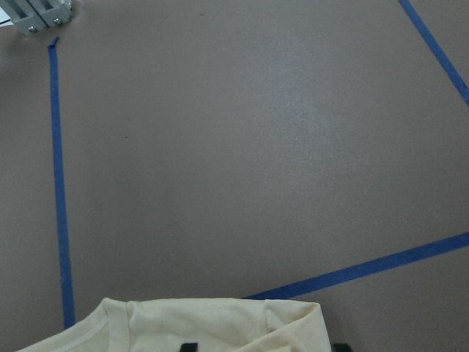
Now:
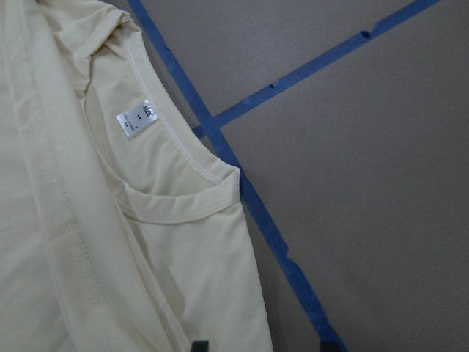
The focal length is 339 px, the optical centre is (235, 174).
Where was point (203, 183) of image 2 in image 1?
out of view
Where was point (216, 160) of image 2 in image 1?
out of view
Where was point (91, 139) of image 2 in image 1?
out of view
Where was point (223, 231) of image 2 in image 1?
out of view
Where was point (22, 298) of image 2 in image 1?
out of view
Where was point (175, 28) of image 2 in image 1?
[82, 236]
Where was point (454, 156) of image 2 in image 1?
out of view
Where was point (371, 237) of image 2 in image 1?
out of view
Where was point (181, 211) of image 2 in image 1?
out of view
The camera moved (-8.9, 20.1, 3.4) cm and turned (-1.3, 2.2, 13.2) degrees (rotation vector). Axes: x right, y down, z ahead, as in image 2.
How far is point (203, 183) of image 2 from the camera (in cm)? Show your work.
In image 1: out of view, so can't triangulate
Depth ≈ 22.0 cm
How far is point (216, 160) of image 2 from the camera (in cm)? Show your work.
In image 1: out of view, so can't triangulate
Depth ≈ 22.3 cm
